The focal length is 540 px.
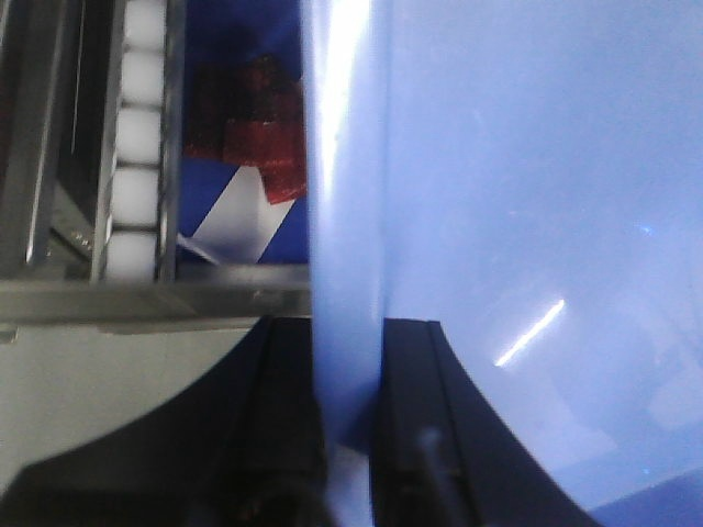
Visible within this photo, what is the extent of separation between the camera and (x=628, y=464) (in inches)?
8.15

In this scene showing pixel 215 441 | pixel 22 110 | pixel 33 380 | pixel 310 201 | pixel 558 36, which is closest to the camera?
pixel 215 441

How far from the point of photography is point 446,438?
0.075 meters

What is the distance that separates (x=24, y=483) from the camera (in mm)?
56

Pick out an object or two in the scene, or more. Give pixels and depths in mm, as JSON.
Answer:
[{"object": "blue tray", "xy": [527, 220], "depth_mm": 166}]

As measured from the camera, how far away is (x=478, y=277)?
6.60 inches

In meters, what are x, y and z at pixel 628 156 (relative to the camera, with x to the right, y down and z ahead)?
(0.089, -0.025, 0.170)

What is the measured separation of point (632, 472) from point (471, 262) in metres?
0.115

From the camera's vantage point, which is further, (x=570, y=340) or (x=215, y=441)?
(x=570, y=340)

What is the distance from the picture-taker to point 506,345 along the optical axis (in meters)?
0.179

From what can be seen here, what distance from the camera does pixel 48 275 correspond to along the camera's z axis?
28.8cm

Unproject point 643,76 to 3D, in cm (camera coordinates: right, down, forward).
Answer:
(8.9, -4.8, 16.1)

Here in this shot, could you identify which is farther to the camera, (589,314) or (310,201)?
(589,314)

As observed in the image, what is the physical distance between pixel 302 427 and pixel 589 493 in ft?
0.568

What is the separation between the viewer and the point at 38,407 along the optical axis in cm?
95.5

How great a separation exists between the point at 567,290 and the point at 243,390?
0.431 feet

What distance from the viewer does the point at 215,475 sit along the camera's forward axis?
2.42 inches

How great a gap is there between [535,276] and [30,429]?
1029 millimetres
